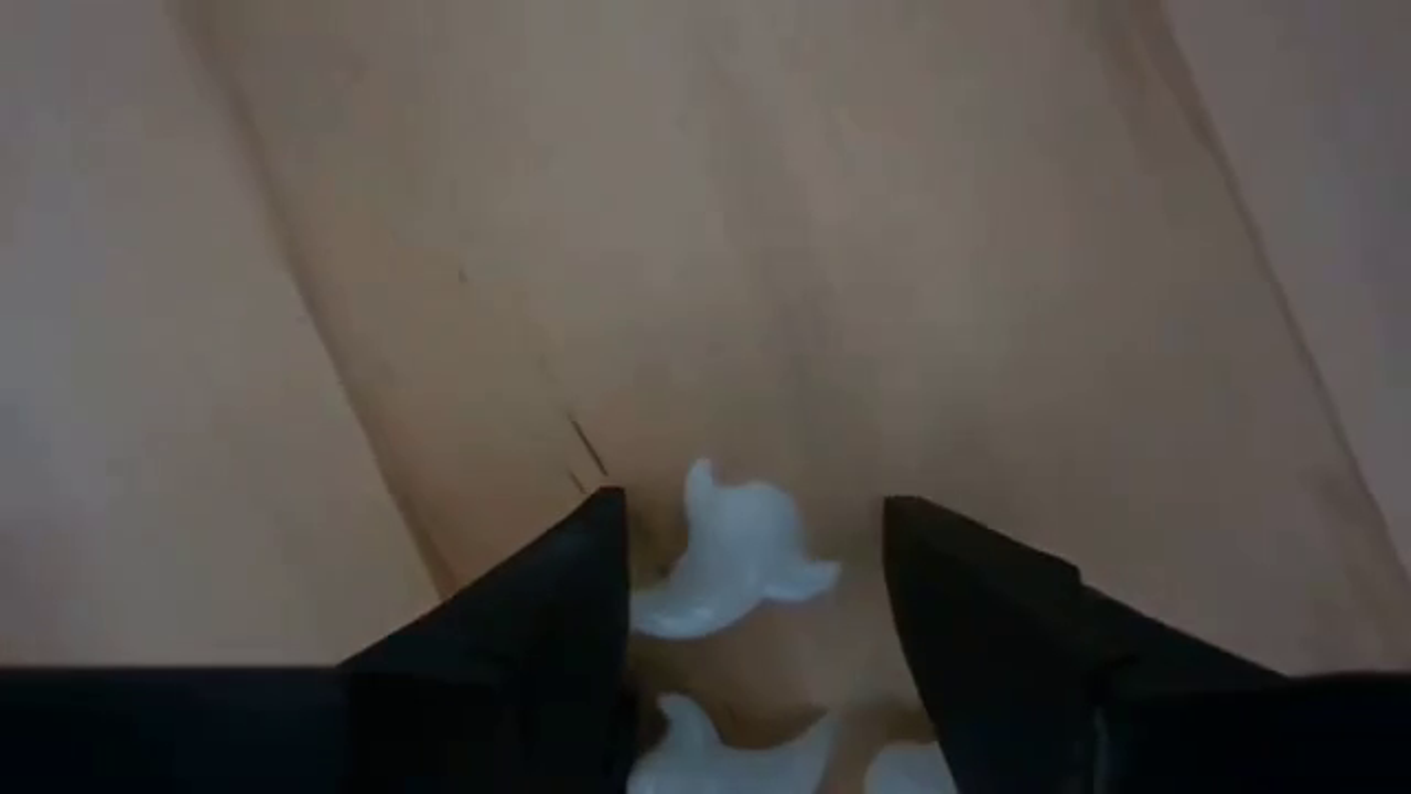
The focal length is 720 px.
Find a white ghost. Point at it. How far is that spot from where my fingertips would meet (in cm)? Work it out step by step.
Where the fingertips would meet: pixel (777, 528), depth ~ 11.0 cm
White ghost: pixel (741, 565), depth ~ 10.9 cm
Forward = object depth - fingertip depth = 10.9 - 11.0 = -0.1 cm
Right of the fingertips ~ -0.5 cm
Down from the fingertips ~ 0.6 cm
Total distance = sqrt(forward**2 + right**2 + down**2) = sqrt((-0.1)**2 + (-0.5)**2 + 0.6**2) = 0.8 cm
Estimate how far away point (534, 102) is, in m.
0.11
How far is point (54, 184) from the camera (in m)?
0.11
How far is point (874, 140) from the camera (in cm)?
10.7
